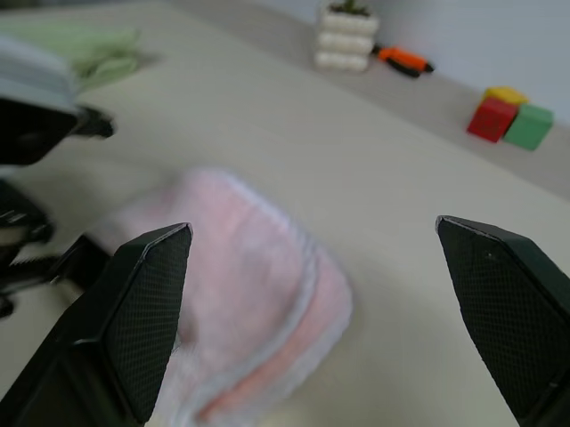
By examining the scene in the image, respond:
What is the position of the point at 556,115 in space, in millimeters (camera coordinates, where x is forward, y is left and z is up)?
(495, -389, 140)

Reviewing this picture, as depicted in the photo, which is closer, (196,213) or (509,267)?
(509,267)

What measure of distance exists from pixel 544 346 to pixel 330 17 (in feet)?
1.74

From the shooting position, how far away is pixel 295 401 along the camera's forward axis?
184 mm

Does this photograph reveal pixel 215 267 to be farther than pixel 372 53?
No

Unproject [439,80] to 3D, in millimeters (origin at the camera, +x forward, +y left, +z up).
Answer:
(570, -257, 218)

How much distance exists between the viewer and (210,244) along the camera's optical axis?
9.17 inches

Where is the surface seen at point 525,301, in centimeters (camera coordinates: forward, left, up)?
(6.5, -4.5, -1.6)

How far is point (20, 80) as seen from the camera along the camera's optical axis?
0.11 metres

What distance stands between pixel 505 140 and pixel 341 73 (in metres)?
0.25

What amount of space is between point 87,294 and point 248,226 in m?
0.18

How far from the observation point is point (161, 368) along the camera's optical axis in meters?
0.07

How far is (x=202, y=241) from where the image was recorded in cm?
23.4

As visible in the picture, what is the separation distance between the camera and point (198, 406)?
0.564 feet

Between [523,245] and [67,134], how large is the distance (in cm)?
16.1

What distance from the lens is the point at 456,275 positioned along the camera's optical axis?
0.300 feet

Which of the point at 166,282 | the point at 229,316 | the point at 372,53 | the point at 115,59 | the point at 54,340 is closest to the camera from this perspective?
the point at 54,340

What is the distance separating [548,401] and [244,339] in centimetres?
15.3

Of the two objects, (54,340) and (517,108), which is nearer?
(54,340)

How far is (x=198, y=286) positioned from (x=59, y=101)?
0.12m

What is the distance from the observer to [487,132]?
1.427ft

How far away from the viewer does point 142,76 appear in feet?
1.48

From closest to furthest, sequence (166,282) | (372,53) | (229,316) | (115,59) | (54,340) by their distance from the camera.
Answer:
1. (54,340)
2. (166,282)
3. (229,316)
4. (115,59)
5. (372,53)
